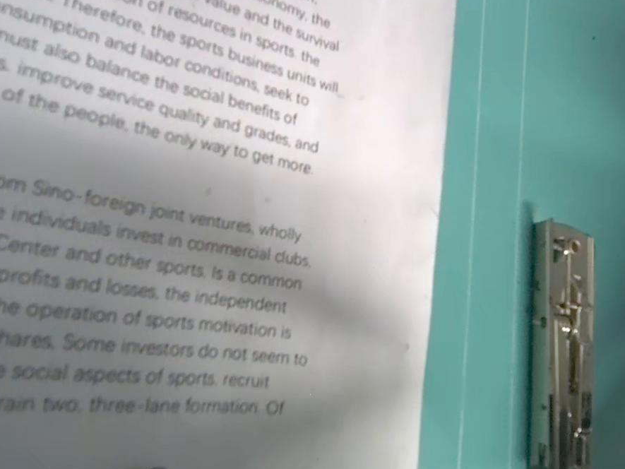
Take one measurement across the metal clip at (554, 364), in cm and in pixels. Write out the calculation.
Physical size ≈ 2.0 cm
Edge pixels: (533, 364), (592, 365)
Apparent size = √((592 − 533)² + (365 − 364)²) = 59 px
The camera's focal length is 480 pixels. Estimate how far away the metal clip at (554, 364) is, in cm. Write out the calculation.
Depth = focal length × physical size / apparent size = 480 × 2.0 / 59 = 16.3 cm
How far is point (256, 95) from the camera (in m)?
0.12
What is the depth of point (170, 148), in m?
0.11
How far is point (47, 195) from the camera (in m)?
0.10
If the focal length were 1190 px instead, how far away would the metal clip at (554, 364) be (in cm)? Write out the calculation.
Depth = focal length × physical size / apparent size = 1190 × 2.0 / 59 = 40.3 cm
